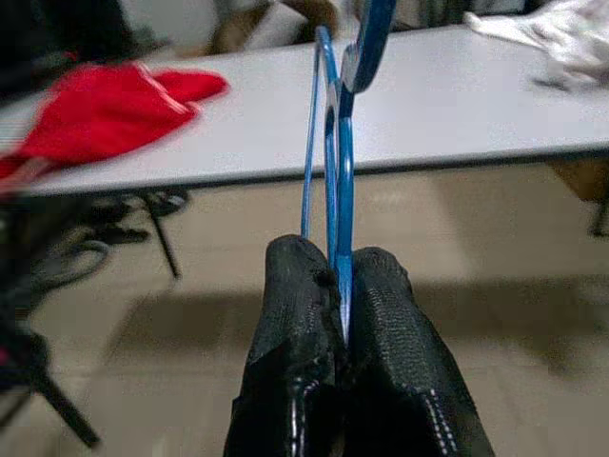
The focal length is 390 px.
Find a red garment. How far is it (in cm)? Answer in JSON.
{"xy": [104, 110], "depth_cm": 48.5}
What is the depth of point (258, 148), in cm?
41.9
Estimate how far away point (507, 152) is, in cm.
34.9
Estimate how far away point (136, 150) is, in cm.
46.6
